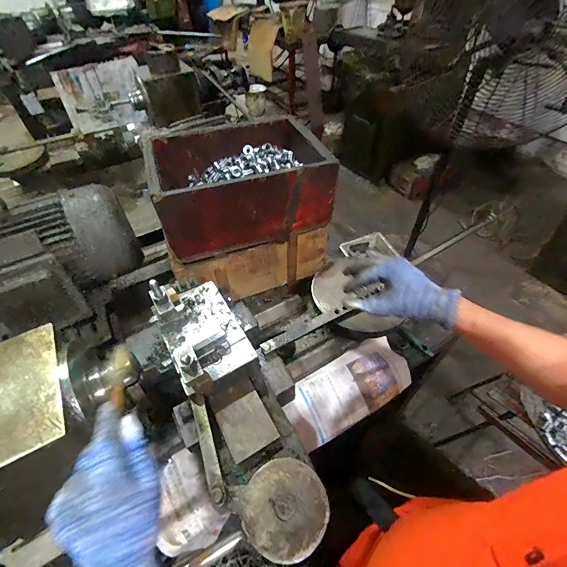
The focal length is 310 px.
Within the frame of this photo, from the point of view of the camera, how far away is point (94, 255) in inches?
23.66

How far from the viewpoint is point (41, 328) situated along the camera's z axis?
1.283 ft

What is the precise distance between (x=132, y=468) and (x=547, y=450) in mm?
738

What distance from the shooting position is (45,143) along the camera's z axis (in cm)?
111.5

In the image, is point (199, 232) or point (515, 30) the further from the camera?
point (515, 30)

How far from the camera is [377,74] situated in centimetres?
201.1

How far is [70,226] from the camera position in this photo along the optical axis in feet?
1.864

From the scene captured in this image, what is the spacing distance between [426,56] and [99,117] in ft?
4.980

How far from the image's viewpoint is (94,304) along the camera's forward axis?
0.659 metres

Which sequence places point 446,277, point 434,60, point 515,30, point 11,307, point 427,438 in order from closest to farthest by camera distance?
point 11,307
point 515,30
point 427,438
point 434,60
point 446,277

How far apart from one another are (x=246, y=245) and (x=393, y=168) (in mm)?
2263

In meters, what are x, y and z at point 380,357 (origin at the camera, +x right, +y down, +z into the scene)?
(0.204, 0.155, 0.655)

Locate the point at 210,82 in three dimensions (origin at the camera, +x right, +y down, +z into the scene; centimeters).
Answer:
(-26.9, -73.7, 114.4)

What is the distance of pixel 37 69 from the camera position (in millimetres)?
2066

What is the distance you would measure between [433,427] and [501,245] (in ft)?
4.458

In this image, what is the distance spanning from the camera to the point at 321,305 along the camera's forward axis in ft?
1.947

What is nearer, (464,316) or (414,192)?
(464,316)

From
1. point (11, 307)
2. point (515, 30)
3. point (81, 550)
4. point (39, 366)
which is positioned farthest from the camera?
point (515, 30)

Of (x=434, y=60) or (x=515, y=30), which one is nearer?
(x=515, y=30)

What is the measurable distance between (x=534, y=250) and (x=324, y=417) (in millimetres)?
2070

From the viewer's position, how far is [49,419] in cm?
31.9

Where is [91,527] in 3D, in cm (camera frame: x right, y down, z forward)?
(-14.6, 18.6, 23.8)

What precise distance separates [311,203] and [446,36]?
1213mm
